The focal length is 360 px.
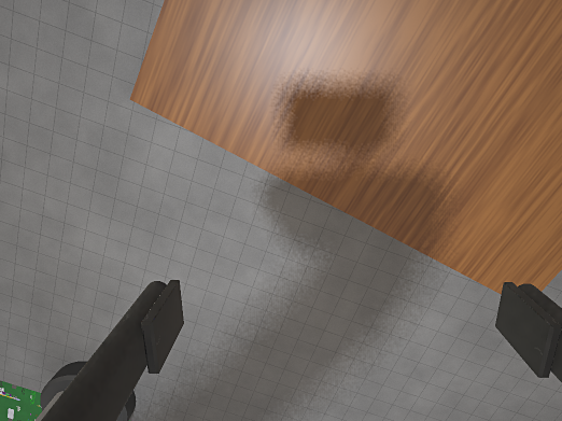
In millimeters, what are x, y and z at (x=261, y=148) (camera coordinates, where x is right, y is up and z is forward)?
(-16, 49, 285)

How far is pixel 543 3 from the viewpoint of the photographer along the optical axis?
23.4cm

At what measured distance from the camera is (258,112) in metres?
0.276

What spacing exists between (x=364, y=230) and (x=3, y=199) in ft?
1.027

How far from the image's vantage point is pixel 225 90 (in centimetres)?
27.2

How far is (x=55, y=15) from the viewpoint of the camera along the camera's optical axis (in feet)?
0.875

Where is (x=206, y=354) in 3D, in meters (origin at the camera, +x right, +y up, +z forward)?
(-0.074, -0.143, 0.363)

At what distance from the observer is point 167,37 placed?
263 millimetres

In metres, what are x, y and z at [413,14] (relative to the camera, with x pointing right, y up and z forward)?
(0.091, 0.135, 0.243)

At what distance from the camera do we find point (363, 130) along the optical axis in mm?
273

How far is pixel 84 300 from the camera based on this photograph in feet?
1.158

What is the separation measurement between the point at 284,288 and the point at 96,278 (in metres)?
0.176

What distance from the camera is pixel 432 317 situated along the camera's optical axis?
32.6 centimetres

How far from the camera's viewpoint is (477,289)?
312mm

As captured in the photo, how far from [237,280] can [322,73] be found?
7.50 inches
